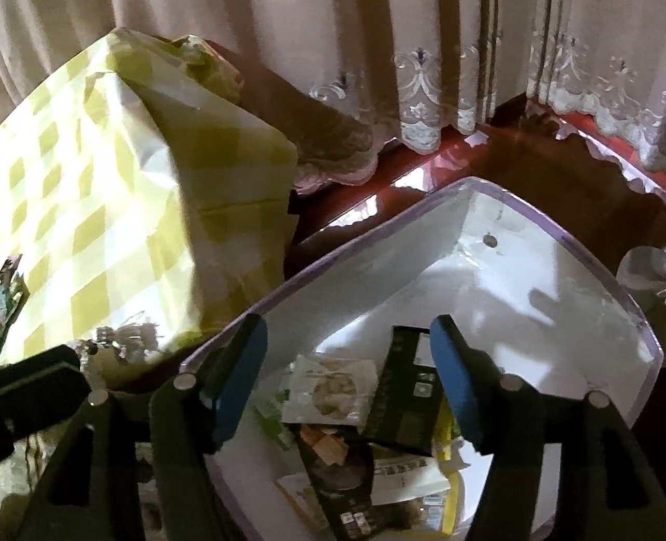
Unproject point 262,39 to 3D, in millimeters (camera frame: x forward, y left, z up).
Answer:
(550, 164, 498)

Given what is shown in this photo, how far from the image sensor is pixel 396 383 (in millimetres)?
266

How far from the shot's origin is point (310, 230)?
1.086 metres

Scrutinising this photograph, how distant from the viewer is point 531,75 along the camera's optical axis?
100.5cm

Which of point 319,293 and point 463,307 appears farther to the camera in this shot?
point 463,307

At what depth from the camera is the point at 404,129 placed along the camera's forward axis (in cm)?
92.1

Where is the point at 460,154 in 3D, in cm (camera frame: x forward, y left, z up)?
(116.1, -51.6, 46.5)

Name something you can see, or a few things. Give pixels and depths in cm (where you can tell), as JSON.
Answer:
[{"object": "black packet", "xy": [404, 395], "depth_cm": 25.6}, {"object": "yellow checked cloth", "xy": [86, 206], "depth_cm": 31.7}, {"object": "pale clear packet", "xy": [329, 385]}, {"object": "glossy red-brown floor", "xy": [526, 160], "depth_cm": 107.6}]

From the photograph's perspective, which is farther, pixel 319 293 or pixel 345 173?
pixel 345 173

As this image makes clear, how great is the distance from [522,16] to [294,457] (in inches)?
53.89

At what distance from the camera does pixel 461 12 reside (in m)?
0.604

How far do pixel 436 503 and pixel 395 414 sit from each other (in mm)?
97

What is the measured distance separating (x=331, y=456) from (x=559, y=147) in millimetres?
1480

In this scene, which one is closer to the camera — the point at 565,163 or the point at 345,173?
the point at 345,173

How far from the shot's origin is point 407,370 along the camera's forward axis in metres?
0.273

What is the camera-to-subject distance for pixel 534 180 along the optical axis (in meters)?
1.015

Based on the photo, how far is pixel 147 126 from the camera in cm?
24.2

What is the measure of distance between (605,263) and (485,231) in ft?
2.982
